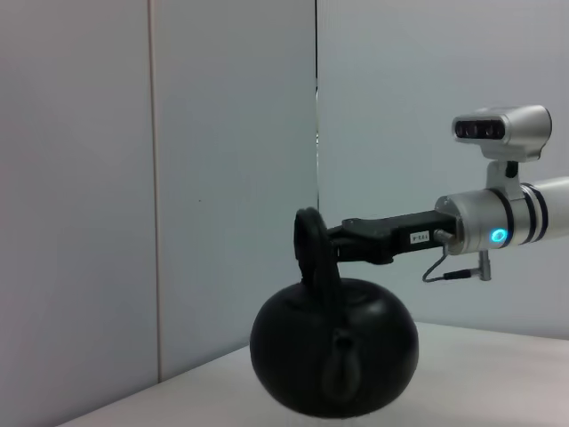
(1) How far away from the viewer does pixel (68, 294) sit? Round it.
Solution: Somewhere near 53 cm.
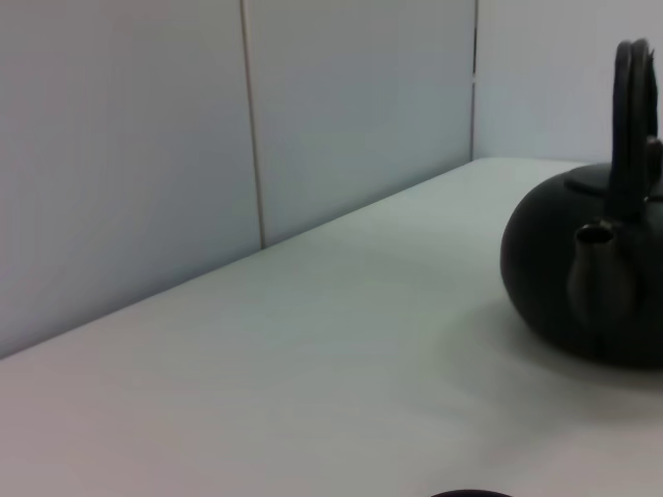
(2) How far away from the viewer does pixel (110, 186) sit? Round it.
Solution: Somewhere near 41 cm.
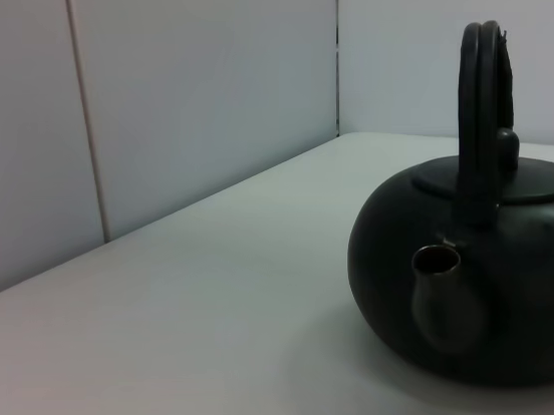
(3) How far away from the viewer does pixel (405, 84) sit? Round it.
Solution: Somewhere near 72 cm.
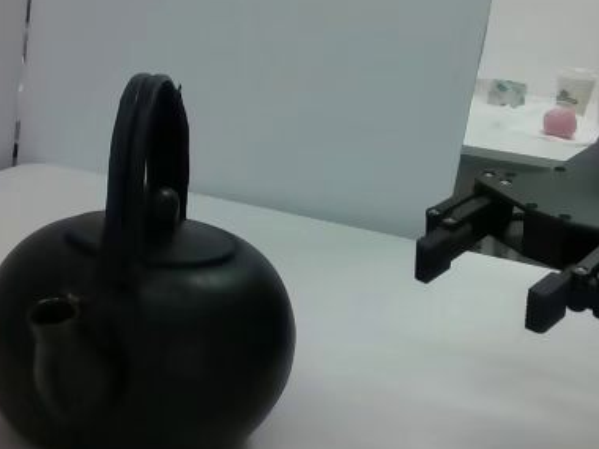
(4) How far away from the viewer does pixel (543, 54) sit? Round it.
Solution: Somewhere near 194 cm.
